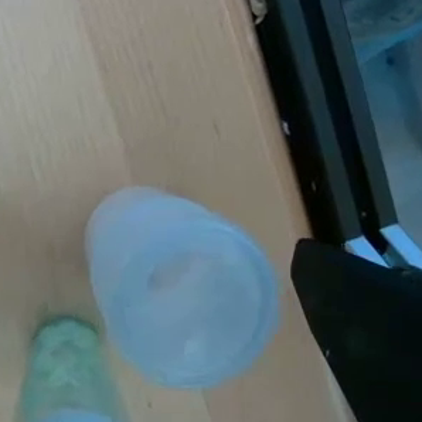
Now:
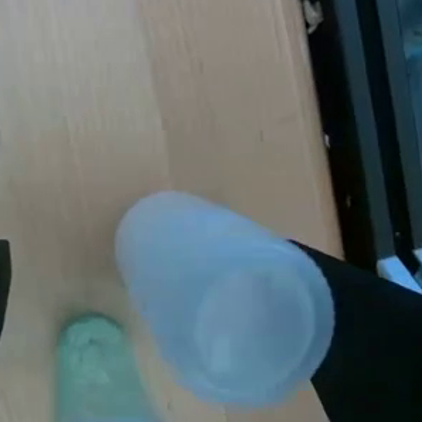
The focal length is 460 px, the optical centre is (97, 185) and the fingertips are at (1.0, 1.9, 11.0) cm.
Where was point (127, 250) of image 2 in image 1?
[93, 248]
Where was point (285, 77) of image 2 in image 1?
[235, 69]
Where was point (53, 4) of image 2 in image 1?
out of view
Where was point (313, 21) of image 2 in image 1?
[259, 13]
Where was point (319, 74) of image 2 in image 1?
[270, 63]
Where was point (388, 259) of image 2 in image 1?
[355, 240]
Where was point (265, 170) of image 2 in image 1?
[224, 163]
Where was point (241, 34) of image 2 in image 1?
[187, 31]
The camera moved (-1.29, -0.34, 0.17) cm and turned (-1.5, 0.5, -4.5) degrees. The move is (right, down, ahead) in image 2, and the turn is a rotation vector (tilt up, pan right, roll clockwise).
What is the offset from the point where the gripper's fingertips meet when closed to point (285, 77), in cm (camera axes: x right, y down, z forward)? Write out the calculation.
In image 1: (235, 69)
Lens distortion: small
Corrected for the turn = (235, 69) rotated by (1.5, -0.5, 4.5) degrees = (241, 68)
Parallax in x = 241 − 285 = -44 px
Pixels from centre = 241 − 97 = 144 px
Depth = (focal length × move right − pixels from centre × move ahead) ÷ parallax = (460 × (-1.29) − 144 × 0.17) ÷ (-44) = (-593.4 − 24.48) ÷ (-44) = -617.88 ÷ (-44) = 14.0 cm
Right of the camera = (x − centre x) × depth ÷ focal length = (285 − 97) × 14.0 ÷ 460 = 5.7 cm
Down from the camera = (y − centre y) × depth ÷ focal length = (77 − 185) × 14.0 ÷ 460 = -3.3 cm
From the fingertips = (right, down, depth) − fingertips = (5.7, -3.3, 14.0) − (1.0, 1.9, 11.0) = (4.7, -5.2, 3.0) cm
If I closed now, would that point be between the fingertips? no
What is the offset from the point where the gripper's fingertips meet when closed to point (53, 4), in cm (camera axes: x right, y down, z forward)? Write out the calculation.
In image 1: out of view, so can't triangulate
Depth ≈ 12.8 cm
Right of the camera = (x − centre x) × depth ÷ focal length = (53 − 97) × 12.8 ÷ 460 = -1.2 cm
Down from the camera = (y − centre y) × depth ÷ focal length = (4 − 185) × 12.8 ÷ 460 = -5.0 cm
From the fingertips = (right, down, depth) − fingertips = (-1.2, -5.0, 12.8) − (1.0, 1.9, 11.0) = (-2.2, -6.9, 1.8) cm
If I closed now, would that point be between the fingertips? no
